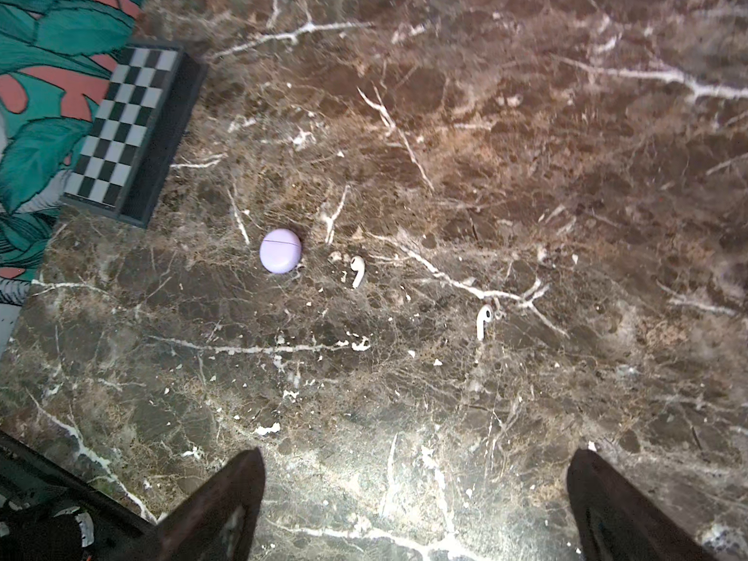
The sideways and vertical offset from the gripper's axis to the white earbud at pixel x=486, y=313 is 7.5 centimetres to the right and 8.1 centimetres down.
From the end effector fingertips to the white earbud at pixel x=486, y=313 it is 23.6 centimetres.
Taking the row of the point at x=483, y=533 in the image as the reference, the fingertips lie above it.
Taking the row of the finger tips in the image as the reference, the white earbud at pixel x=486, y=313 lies above it.
